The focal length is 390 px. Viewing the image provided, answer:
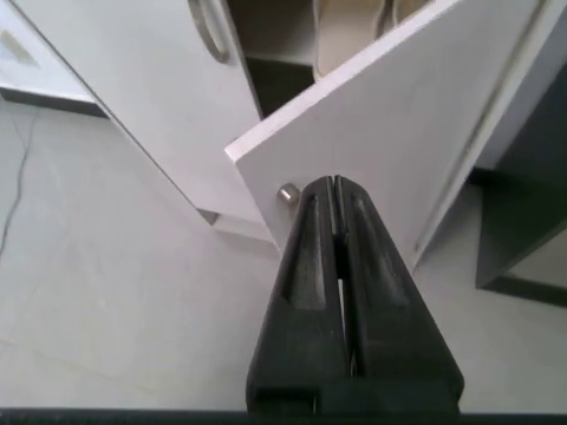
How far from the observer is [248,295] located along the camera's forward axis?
43.91 inches

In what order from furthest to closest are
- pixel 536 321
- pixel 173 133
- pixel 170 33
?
pixel 536 321
pixel 173 133
pixel 170 33

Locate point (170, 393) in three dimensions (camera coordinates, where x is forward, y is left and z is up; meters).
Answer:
(1.045, 0.300, -0.485)

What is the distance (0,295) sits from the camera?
4.068 ft

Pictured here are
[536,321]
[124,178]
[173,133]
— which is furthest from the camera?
[124,178]

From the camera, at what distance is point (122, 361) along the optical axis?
3.622 feet

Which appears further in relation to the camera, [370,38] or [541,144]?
[541,144]

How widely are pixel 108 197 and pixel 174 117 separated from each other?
81.8 centimetres

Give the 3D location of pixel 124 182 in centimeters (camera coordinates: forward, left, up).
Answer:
(132.7, 53.3, 10.2)

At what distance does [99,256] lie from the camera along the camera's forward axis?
124.0 cm

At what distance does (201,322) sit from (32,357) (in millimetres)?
506

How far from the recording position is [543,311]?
0.975 metres

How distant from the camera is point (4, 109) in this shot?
1522mm

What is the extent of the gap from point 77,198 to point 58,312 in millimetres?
377

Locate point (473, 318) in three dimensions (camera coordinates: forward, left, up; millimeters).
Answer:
(997, -507, -283)

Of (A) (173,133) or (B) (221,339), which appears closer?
(A) (173,133)

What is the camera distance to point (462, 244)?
107.2 cm

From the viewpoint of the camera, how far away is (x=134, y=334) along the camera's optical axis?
1127mm

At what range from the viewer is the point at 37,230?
131.1 cm

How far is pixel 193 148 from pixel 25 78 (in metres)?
0.802

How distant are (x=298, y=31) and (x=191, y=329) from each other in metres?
0.859

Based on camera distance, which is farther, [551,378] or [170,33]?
[551,378]

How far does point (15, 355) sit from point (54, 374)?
146 millimetres
